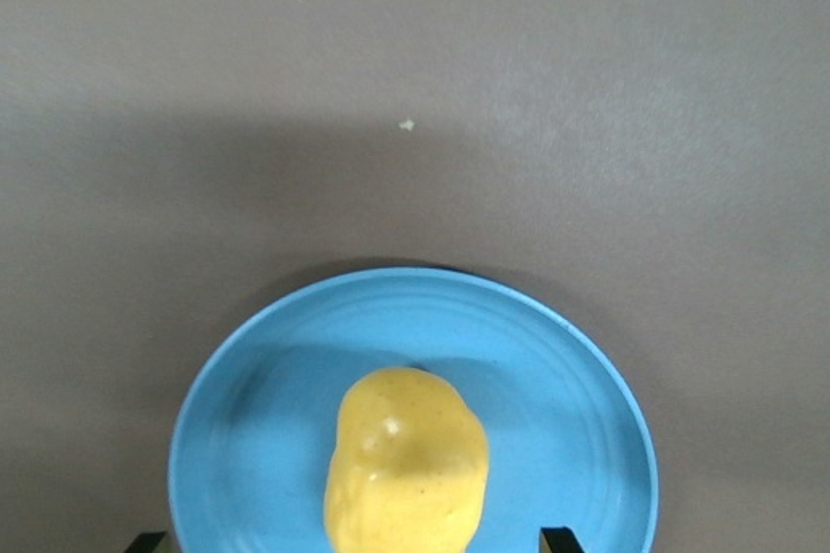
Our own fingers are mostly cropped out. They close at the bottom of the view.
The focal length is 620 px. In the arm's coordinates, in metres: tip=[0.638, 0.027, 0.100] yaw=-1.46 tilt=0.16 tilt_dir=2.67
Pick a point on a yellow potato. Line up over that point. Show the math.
Yellow potato: at (410, 465)
Spot straight below the gripper: (374, 465)
Error right in the picture ≈ 0.012 m
Error up in the picture ≈ 0.000 m
Picture right, in the arm's axes = (cos(yaw), sin(yaw)) = (cos(-1.46), sin(-1.46)) = (0.111, -0.994)
Picture up, in the arm's axes = (-sin(yaw), cos(yaw)) = (0.994, 0.111)
Move = error right · picture right + error up · picture up = 0.012 · (0.111, -0.994) + 0.000 · (0.994, 0.111) = (0.001, -0.012) m
Target = tip + move = (0.638, 0.027) + (0.001, -0.012) = (0.639, 0.015) m
Distance to move = √(0.001² + (-0.012)²) = 0.012 m
Lined up before moving (within 0.02 m)? 0.012 < 0.02, so yes
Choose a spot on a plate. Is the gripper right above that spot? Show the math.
Plate: at (557, 410)
Spot straight below the gripper: (374, 465)
Error right in the picture ≈ 0.067 m
Error up in the picture ≈ 0.002 m
Picture right, in the arm's axes = (cos(yaw), sin(yaw)) = (cos(-1.46), sin(-1.46)) = (0.111, -0.994)
Picture up, in the arm's axes = (-sin(yaw), cos(yaw)) = (0.994, 0.111)
Move = error right · picture right + error up · picture up = 0.067 · (0.111, -0.994) + 0.002 · (0.994, 0.111) = (0.009, -0.066) m
Target = tip + move = (0.638, 0.027) + (0.009, -0.066) = (0.647, -0.039) m
Distance to move = √(0.009² + (-0.066)²) = 0.067 m
Lined up (within 0.02 m)? 0.067 ≥ 0.02, so no
